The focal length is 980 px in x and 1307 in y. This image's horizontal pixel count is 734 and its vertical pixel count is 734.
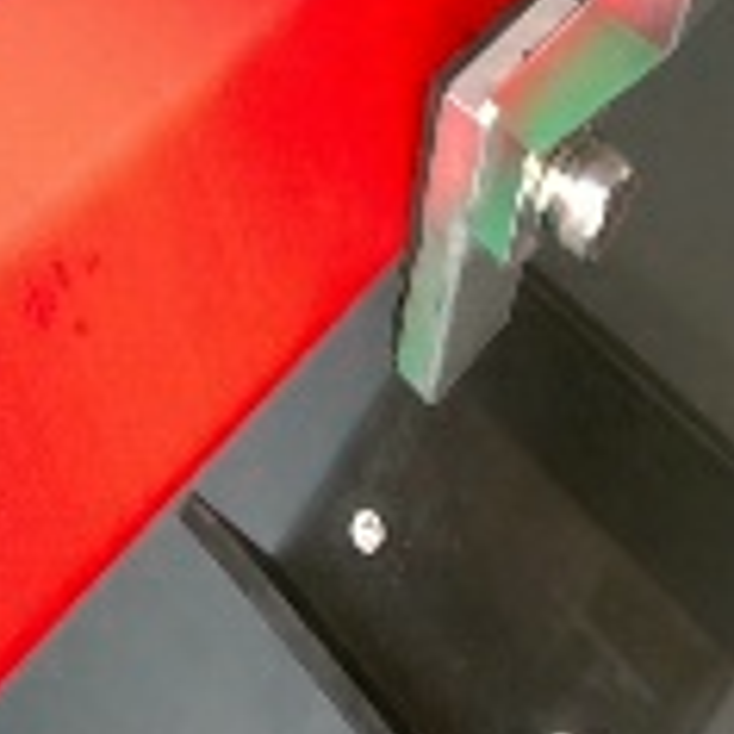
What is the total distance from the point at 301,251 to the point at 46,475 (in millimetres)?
39

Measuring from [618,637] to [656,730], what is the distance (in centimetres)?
2.1

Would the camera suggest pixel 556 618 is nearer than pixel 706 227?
Yes

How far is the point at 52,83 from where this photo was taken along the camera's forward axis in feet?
0.333

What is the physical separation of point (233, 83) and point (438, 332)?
0.043 meters

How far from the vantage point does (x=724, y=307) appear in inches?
12.26

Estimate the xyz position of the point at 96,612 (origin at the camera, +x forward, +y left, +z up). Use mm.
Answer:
(331, 95, -64)

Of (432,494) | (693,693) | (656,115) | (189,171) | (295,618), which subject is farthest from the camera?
(656,115)

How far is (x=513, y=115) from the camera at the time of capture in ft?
0.373

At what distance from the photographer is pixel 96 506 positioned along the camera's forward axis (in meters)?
0.102

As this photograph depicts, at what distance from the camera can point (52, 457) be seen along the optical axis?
9.7 cm

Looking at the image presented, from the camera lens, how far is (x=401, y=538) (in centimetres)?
30.7

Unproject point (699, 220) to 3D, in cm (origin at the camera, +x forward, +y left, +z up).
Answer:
(32.0, -10.3, 3.4)

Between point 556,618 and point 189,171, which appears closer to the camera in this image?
point 189,171

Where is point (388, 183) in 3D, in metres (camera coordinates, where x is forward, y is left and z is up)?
(0.131, -0.003, 0.018)

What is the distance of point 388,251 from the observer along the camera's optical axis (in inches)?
5.28

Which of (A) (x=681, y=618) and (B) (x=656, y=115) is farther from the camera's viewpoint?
(B) (x=656, y=115)

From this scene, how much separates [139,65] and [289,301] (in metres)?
0.029

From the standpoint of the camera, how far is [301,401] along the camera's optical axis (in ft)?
1.095

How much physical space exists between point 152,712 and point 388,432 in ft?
0.345

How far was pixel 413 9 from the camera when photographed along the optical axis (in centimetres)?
12.9

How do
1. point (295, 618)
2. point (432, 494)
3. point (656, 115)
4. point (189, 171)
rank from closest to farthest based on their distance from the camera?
point (189, 171), point (295, 618), point (432, 494), point (656, 115)
